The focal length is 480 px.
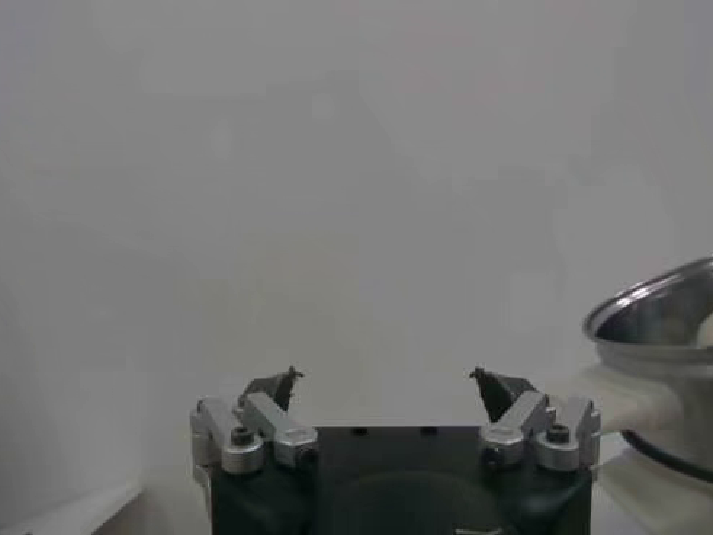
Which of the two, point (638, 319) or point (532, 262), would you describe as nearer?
point (638, 319)

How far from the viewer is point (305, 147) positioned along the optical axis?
0.656 meters

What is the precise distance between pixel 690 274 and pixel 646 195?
27.8cm

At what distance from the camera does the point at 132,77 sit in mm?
663

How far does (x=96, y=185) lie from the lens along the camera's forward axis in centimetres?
66.9

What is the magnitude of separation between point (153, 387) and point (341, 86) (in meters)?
0.493

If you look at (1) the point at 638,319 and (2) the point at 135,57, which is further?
(2) the point at 135,57

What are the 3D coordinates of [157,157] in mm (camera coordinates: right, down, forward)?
(-277, -152, 665)

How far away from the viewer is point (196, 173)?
0.663 m

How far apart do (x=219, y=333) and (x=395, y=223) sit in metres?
0.287

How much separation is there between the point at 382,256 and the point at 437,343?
0.142 m

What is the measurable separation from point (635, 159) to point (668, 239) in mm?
117

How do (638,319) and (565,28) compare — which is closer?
(638,319)

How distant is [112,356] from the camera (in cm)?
67.2

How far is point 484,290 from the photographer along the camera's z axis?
651mm

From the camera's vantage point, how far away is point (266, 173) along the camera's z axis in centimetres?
65.9

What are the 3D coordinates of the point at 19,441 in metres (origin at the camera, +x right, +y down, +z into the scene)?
(-0.482, 0.248, 0.680)

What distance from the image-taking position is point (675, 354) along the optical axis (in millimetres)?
234

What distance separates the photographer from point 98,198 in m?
0.669

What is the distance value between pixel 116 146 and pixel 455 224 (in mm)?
482

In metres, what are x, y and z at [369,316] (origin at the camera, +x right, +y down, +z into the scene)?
(0.018, 0.067, 0.658)
